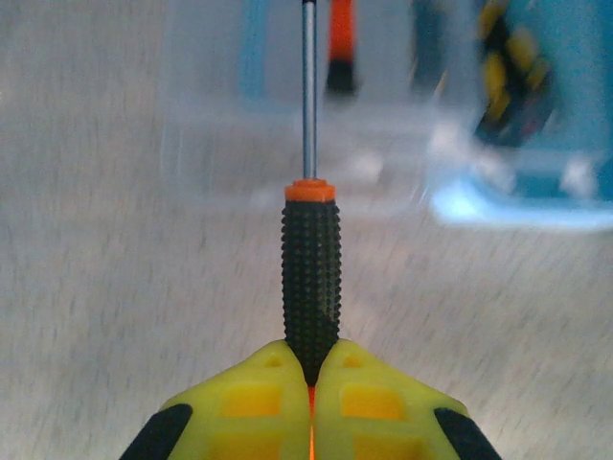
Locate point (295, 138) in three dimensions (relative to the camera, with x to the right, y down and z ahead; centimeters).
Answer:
(-0.8, -6.7, 27.4)

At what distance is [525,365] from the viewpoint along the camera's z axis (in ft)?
0.85

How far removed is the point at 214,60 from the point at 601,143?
11.98 inches

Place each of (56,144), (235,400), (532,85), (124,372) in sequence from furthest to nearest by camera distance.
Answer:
(56,144) > (124,372) > (532,85) > (235,400)

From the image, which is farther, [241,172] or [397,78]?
[397,78]

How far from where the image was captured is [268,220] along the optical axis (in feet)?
0.86

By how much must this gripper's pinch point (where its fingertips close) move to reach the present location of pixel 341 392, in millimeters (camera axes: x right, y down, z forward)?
(5, -4, -25)

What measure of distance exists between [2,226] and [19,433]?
132mm

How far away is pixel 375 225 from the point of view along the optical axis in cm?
26.8

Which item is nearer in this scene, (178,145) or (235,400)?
(235,400)

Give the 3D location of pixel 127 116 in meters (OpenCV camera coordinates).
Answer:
(-0.129, -0.082, 0.267)

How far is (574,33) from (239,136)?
28.4 centimetres

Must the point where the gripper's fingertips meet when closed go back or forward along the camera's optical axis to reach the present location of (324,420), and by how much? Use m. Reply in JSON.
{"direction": "back", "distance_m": 0.034}

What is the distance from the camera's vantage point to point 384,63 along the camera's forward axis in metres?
0.29

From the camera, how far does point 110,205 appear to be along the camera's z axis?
0.26m

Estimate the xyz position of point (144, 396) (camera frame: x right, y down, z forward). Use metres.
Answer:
(-0.104, 0.107, 0.237)

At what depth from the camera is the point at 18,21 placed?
0.27 m

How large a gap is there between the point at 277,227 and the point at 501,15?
183 millimetres

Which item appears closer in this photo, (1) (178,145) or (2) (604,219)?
(2) (604,219)

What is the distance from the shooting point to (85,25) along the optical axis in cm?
27.6

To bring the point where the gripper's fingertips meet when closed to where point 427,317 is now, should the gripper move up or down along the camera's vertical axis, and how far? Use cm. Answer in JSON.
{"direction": "down", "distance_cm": 2.7}

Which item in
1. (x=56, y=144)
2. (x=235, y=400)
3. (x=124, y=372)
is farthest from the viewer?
(x=56, y=144)

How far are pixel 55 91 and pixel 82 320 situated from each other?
0.541 ft

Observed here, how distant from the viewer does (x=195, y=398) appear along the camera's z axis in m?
0.07

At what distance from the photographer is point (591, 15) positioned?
30.0cm

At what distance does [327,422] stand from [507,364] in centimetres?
25.1

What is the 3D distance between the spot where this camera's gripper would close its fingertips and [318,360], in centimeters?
1.0
